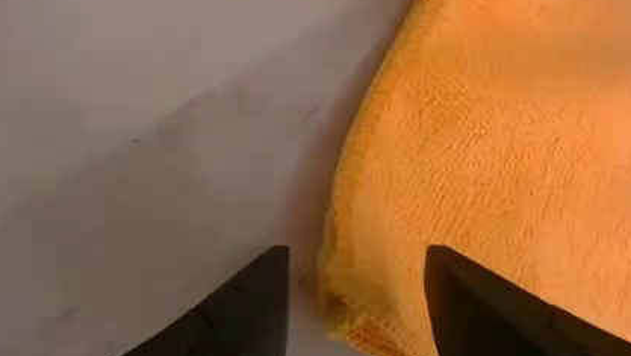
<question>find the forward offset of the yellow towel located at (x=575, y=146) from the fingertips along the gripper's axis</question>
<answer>Looks like 0.048 metres.</answer>
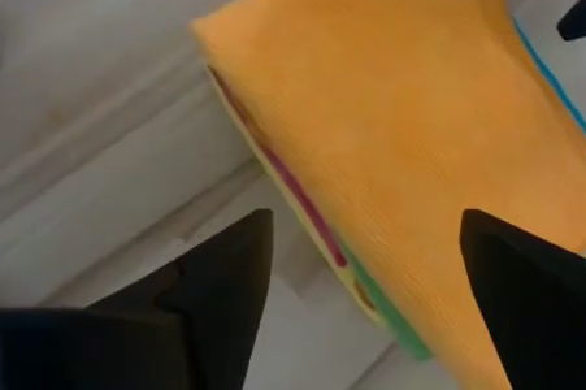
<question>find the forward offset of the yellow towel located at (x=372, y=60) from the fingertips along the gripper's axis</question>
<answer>Looks like 0.090 metres.</answer>
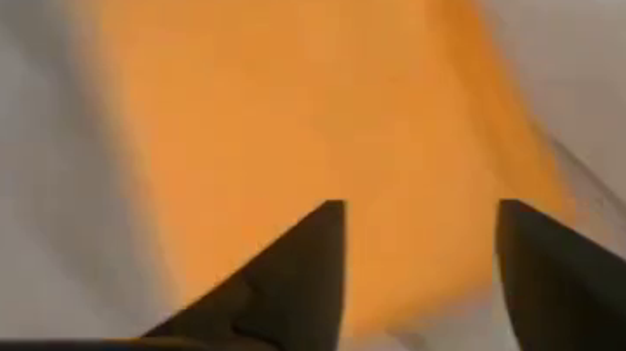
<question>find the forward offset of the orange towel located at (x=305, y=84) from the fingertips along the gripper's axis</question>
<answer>Looks like 0.120 metres.</answer>
